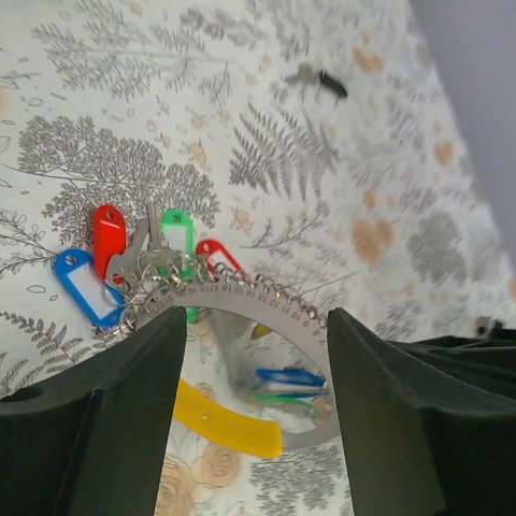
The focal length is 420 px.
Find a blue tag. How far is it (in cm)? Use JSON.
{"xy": [101, 301], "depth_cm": 22.9}
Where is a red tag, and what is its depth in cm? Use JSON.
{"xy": [108, 219], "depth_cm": 23.8}
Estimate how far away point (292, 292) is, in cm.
33.0
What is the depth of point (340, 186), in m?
0.415
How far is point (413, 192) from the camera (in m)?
0.514
